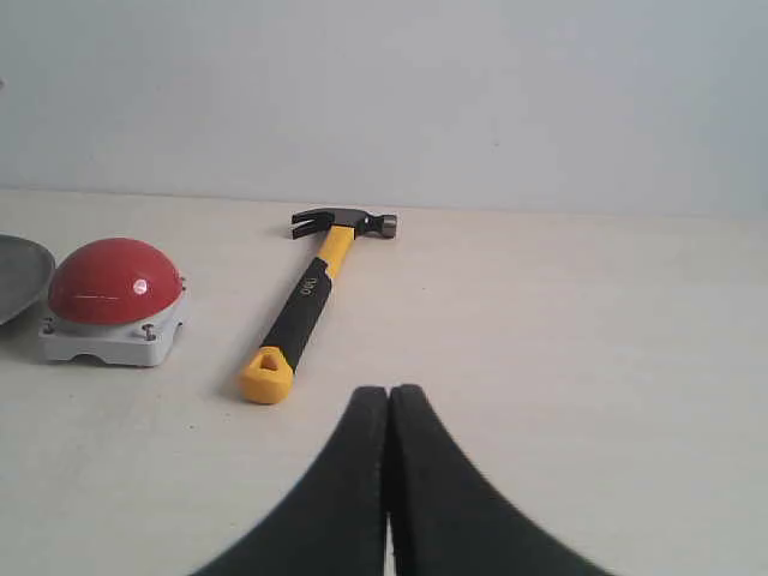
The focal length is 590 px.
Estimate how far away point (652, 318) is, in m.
0.496
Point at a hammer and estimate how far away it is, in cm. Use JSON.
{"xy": [306, 307], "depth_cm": 44.4}
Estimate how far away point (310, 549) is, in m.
0.065
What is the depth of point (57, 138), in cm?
64.5
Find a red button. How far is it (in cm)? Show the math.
Location: (114, 300)
Edges: (109, 364), (117, 237)
Size in pixels = √((117 − 109)² + (364 − 237)²) = 127 px
Physical size ≈ 8.6 cm
Depth = focal length × physical size / size in pixels = 590 × 8.6 / 127 = 40.0 cm
